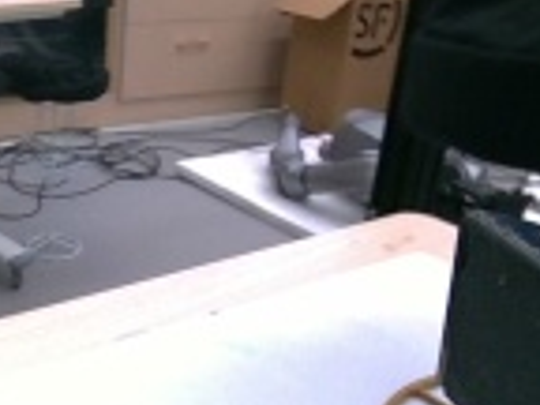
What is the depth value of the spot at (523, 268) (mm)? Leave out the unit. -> 99
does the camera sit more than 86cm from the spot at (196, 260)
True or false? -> True
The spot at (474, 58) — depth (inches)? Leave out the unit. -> 11.2
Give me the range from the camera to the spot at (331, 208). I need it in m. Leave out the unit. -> 2.383
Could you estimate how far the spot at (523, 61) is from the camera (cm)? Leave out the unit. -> 27.3
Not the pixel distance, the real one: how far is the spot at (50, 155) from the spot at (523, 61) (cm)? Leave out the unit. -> 247.3
